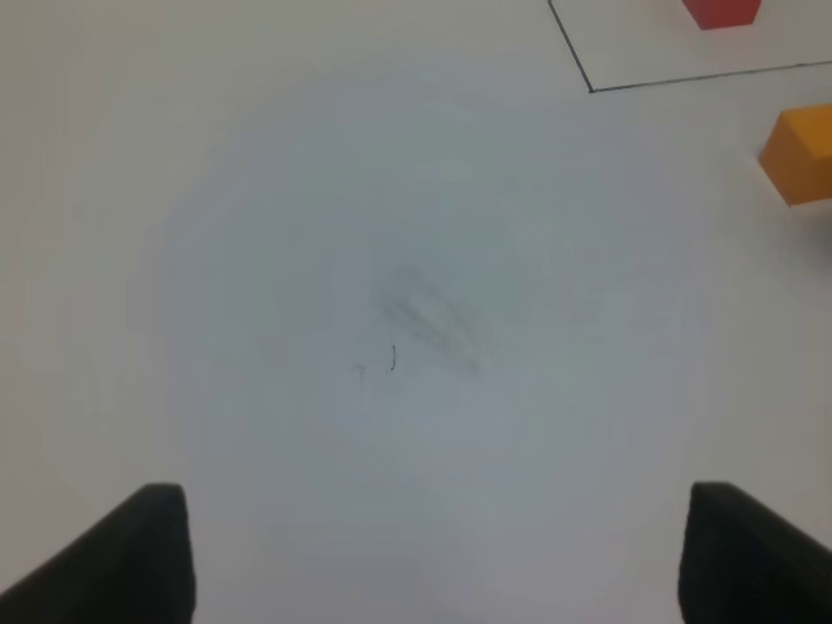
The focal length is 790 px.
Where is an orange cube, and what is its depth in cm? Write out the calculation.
Position in the image: (798, 154)
Edge pixels: (795, 108), (795, 204)
Size in the image = 204 - 108 = 96 px
True size: about 5.5 cm
Depth = focal length * true size / size in the image = 790 * 5.5 / 96 = 45.3 cm
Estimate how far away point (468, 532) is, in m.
0.358
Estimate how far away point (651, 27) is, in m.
0.564
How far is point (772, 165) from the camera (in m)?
0.474
